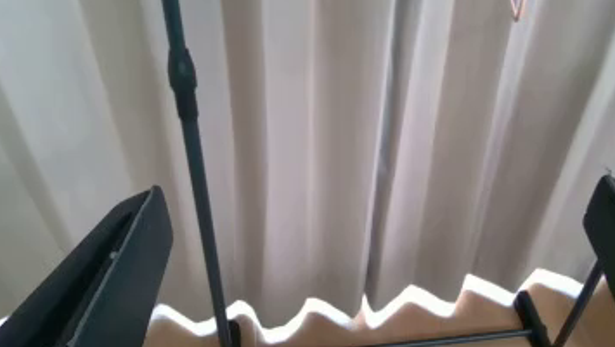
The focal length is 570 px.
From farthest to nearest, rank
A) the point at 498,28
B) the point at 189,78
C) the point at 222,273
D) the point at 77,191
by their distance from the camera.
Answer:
the point at 222,273, the point at 77,191, the point at 498,28, the point at 189,78

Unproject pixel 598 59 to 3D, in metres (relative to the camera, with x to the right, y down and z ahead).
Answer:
(0.517, -0.202, 0.998)

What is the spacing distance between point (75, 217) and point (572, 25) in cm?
98.5

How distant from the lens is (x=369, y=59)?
3.114 feet

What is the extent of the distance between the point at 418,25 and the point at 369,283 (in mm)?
657

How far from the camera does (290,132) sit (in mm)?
1048

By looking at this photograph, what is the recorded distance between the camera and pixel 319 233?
1.261 metres

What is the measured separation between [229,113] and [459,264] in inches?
26.24

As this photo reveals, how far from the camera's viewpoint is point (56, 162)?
1040mm

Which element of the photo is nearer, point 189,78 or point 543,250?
point 189,78

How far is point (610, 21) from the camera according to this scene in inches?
37.48

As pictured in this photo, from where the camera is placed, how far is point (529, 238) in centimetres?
131.6

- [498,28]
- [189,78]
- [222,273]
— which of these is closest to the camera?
[189,78]

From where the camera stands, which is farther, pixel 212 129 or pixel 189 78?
pixel 212 129

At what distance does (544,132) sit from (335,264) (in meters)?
0.538

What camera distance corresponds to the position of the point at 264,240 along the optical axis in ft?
3.841

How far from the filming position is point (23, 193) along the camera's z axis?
1101 millimetres

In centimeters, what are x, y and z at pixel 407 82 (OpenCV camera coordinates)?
(16.8, -15.0, 95.6)

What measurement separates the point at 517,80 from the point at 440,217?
13.74 inches

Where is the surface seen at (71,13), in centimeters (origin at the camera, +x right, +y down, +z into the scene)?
(-34.4, -23.3, 87.6)

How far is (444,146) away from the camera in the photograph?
3.711 ft

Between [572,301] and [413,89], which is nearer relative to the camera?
[413,89]

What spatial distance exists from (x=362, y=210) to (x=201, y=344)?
21.78 inches
